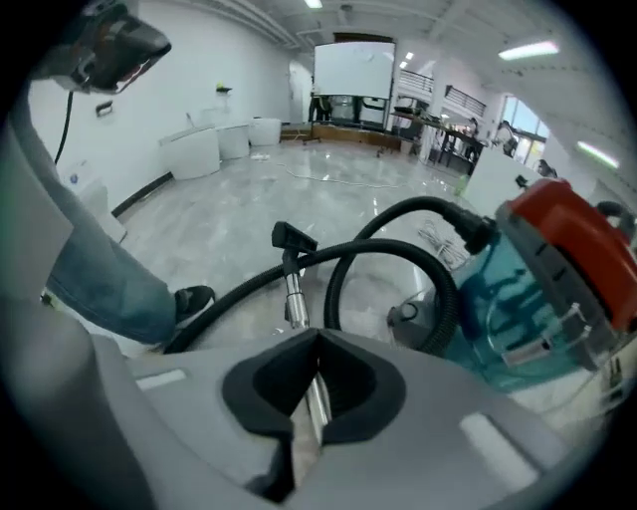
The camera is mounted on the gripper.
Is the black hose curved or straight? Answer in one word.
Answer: Curved
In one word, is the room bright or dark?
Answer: Bright
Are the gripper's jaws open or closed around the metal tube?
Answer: The gripper looks closed or nearly closed on the metal tube.
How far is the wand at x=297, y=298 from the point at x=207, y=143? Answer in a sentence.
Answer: The straight-line distance between the wand at x=297, y=298 and the point at x=207, y=143 is 1.691 m.
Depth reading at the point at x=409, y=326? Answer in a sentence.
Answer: The distance between the lens and the point at x=409, y=326 is 0.276 m.
